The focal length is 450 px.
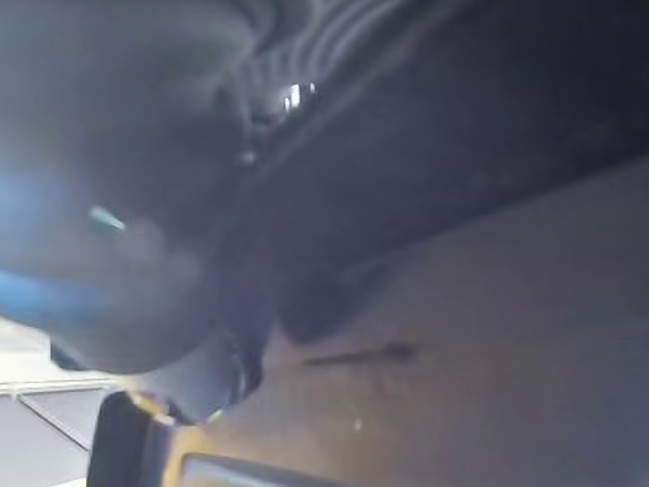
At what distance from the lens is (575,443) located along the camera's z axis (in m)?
0.07

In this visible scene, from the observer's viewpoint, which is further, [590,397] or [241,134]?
[241,134]

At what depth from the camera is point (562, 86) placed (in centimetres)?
8.5

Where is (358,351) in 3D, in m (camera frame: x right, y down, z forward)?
(0.009, 0.028, 0.114)

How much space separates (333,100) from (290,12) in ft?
0.06

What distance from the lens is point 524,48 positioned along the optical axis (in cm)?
8.2

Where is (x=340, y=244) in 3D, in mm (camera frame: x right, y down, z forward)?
(4, 1, 117)

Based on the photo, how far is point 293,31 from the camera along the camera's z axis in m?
0.07

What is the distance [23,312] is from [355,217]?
7.3 cm

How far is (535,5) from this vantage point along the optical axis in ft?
0.24

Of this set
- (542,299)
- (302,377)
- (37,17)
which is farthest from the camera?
(302,377)

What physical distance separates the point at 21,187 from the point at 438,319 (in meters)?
0.08

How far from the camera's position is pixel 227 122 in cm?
9.5

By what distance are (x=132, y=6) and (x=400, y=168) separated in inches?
2.33

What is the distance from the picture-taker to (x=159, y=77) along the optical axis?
0.250 feet

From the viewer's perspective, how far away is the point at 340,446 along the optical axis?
0.365 feet

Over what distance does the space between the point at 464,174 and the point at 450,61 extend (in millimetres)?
28

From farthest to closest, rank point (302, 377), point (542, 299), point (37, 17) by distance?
point (302, 377) → point (542, 299) → point (37, 17)

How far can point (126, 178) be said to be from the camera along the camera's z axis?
83 mm

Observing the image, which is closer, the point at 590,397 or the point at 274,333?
the point at 590,397

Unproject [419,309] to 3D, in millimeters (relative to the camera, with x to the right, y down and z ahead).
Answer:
(22, 16, 104)

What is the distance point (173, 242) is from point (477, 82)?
0.07 meters

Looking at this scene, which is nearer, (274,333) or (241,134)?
(241,134)
